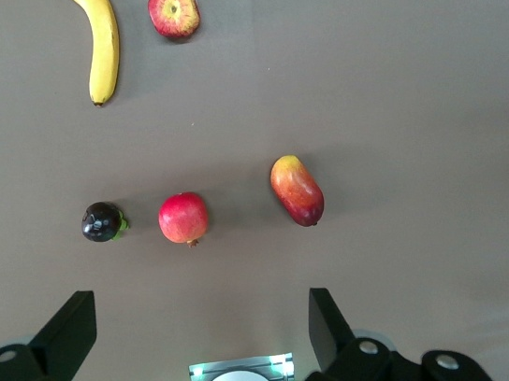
Operator: What's the actual width across the reddish-yellow fruit at (296, 189)?
Robot: About 2.5 inches.
Operator: What's your best estimate of how long the reddish-yellow fruit at (296, 189) is?
Robot: About 4.4 inches.
Operator: I want to know how far the reddish-yellow fruit at (296, 189) is from the camera.
Robot: About 21.9 inches.
Operator: What distance separates the apple at (173, 11) from the camera?
Robot: About 19.3 inches.
